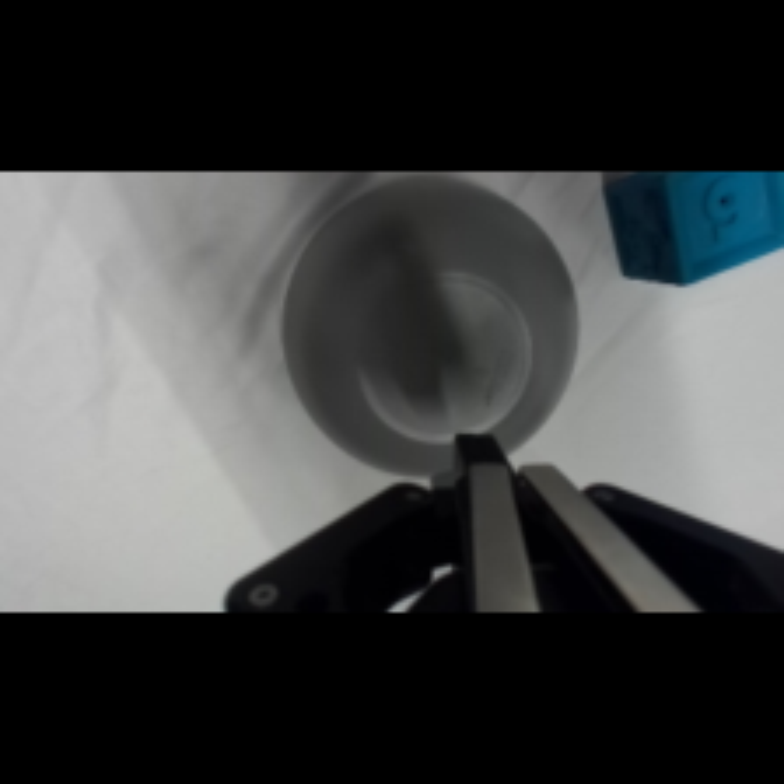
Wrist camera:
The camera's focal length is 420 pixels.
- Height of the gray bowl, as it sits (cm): 6.7
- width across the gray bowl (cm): 15.1
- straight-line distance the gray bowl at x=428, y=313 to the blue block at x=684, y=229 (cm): 13.2
